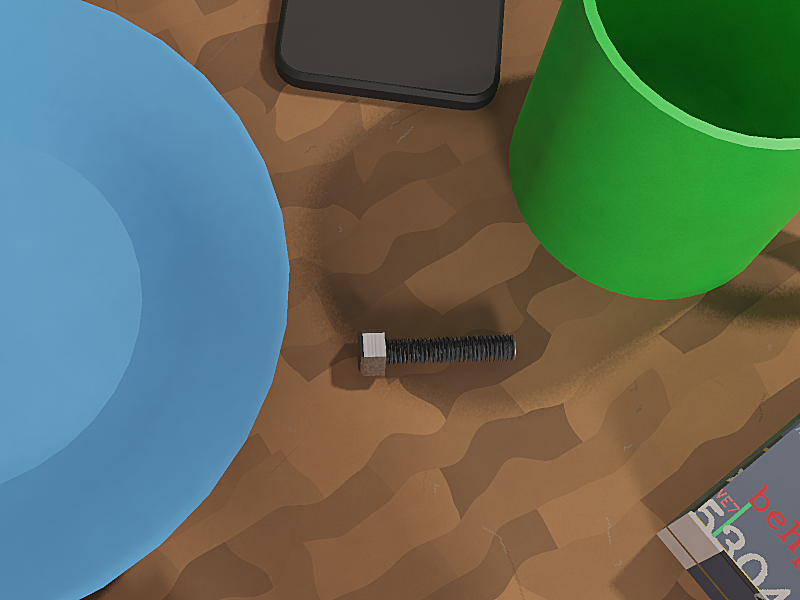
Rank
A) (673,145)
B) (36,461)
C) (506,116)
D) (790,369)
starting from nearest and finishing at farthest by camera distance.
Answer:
(673,145) < (36,461) < (790,369) < (506,116)

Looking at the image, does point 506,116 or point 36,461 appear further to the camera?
point 506,116

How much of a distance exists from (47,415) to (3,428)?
0.01m

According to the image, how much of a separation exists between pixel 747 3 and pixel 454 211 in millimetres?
108

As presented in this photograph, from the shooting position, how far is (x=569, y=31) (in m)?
0.30

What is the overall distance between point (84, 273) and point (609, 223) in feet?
0.50

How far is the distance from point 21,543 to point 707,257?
203 mm

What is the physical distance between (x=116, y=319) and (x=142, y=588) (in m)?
0.08

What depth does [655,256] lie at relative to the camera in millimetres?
336

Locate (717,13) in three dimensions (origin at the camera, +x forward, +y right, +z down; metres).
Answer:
(0.364, 0.099, -0.089)

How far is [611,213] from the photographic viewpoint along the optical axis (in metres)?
0.33

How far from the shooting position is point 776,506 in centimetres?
31.2

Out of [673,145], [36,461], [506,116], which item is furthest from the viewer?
[506,116]

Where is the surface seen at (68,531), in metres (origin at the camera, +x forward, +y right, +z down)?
(0.304, -0.086, 0.060)

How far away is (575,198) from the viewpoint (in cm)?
33.3

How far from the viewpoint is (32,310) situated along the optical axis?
33.7 centimetres

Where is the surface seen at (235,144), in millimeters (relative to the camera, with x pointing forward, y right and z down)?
(342, -48, -45)

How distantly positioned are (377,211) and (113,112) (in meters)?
0.09

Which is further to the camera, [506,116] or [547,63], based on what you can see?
[506,116]

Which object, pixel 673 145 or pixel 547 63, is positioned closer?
pixel 673 145

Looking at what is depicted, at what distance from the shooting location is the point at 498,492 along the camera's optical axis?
335 millimetres

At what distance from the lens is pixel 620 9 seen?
364mm

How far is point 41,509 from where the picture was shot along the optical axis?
0.31m
